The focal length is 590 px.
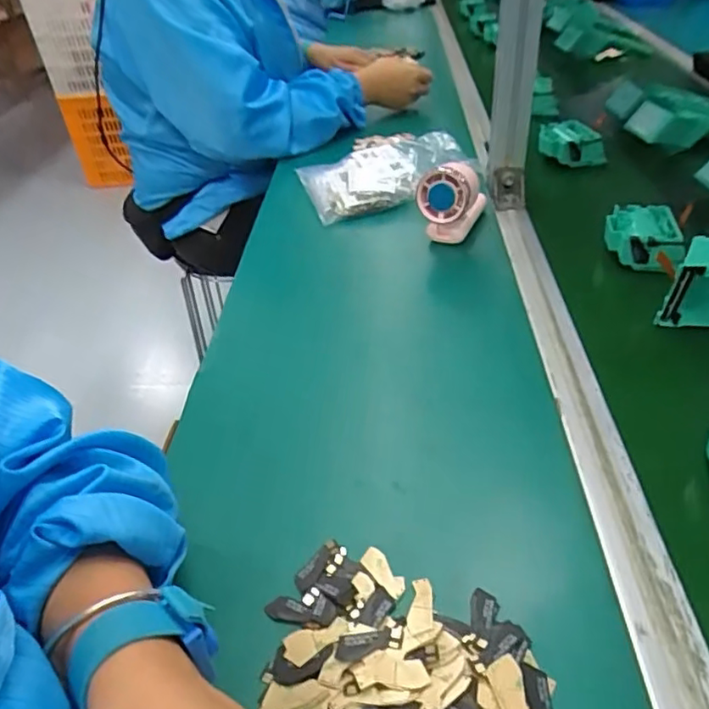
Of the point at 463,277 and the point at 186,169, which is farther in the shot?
the point at 186,169

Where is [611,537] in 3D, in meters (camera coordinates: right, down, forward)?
(0.160, 0.114, 0.367)

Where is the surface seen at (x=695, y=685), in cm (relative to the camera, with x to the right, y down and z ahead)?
(17.2, 16.7, 29.8)

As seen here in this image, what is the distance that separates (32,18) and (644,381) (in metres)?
2.733

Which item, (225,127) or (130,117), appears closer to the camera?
(225,127)

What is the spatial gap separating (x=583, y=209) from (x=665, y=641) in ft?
2.443

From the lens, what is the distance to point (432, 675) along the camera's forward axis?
0.301 m

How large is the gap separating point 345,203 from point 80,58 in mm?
2123

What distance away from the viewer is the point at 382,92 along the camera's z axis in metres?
1.062

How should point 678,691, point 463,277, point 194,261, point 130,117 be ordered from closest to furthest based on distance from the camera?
point 678,691, point 463,277, point 130,117, point 194,261

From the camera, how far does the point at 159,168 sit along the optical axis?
1027 millimetres

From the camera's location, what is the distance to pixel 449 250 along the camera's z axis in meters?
0.667

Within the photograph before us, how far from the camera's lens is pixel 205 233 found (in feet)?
3.529

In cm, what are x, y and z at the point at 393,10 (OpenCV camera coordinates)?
(11.6, -103.2, 177.2)

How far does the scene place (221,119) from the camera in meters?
0.869

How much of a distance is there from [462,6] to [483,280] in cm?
172.0

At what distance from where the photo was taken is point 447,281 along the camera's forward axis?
65.5 centimetres

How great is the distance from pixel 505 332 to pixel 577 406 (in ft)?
0.657

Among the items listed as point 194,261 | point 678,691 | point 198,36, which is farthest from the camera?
point 194,261

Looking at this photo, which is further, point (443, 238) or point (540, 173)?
point (540, 173)

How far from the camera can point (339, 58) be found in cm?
115.3

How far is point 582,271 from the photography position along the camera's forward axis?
2.168 feet

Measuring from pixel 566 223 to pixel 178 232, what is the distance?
0.682 metres
